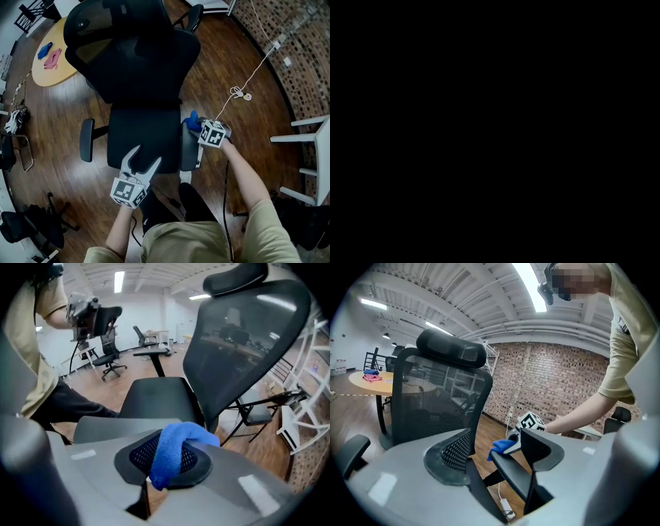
The cloth at <501, 448> from pixel <558, 359>, distance?
Answer:
I'd say 1.99 meters.
how far away is pixel <510, 356> from pixel <462, 343>
Answer:
Close to 1.94 meters.
How far is pixel <462, 343> from where the picture was taken?
Answer:
It's about 0.34 meters away.
